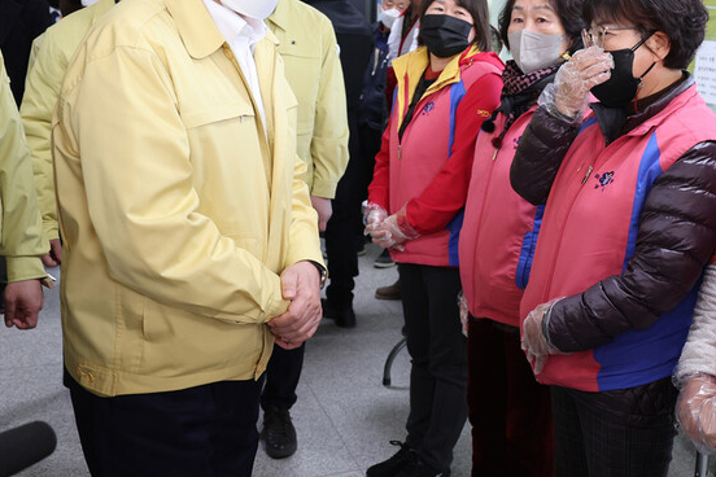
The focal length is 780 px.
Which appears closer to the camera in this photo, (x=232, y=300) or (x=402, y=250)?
(x=232, y=300)

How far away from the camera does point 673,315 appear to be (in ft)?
5.22

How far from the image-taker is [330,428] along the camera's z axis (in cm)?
303

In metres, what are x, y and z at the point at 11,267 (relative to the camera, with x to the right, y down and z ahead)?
(-0.92, 0.07, 2.19)

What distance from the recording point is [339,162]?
10.4ft

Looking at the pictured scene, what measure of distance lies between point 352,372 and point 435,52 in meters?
1.57

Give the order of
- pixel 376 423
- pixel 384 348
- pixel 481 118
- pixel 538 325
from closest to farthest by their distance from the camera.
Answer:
pixel 538 325, pixel 481 118, pixel 376 423, pixel 384 348

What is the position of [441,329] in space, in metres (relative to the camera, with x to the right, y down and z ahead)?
(0.27, 0.29, 2.48)

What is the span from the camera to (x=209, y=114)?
1398mm

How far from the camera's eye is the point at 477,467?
2.18 meters

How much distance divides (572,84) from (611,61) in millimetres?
101

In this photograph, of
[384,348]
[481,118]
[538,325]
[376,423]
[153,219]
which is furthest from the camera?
[384,348]

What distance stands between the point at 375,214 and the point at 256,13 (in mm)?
1254

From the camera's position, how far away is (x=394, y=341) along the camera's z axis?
3.82 meters

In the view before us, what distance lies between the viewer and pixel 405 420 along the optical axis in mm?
3083

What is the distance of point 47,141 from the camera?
268 centimetres

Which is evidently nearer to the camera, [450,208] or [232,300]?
[232,300]

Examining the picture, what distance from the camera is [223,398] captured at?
157cm

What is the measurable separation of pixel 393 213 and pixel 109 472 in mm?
1402

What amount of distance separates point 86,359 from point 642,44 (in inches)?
49.9

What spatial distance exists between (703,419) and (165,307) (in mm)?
998

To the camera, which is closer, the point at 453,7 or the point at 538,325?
the point at 538,325

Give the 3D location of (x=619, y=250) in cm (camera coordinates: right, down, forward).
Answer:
(53, 3, 153)
